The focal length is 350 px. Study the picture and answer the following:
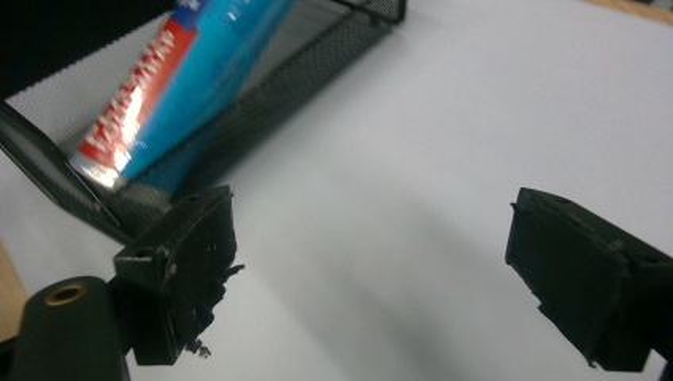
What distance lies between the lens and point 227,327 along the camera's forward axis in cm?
20.4

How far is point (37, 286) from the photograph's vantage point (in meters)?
0.232

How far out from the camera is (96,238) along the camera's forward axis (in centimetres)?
24.7

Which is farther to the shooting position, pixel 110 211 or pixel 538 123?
pixel 538 123

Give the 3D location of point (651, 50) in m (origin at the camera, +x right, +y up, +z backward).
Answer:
(0.267, 0.119, -0.291)

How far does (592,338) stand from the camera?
6.9 cm

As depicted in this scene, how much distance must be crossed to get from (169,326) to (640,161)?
0.299 meters

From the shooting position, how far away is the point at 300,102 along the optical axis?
0.969 feet

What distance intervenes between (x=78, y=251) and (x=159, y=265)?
0.776 ft

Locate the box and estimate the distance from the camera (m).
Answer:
(183, 72), 0.205 m

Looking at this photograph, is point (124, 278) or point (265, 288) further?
point (265, 288)

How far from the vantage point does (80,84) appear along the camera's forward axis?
0.344 m

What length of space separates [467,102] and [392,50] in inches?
3.67

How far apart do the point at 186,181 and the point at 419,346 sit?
0.186 metres

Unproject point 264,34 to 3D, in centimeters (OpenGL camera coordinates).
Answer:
(-4.9, 10.6, -23.4)

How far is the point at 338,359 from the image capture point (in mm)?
189

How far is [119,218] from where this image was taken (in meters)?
0.205

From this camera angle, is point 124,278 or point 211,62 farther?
point 211,62
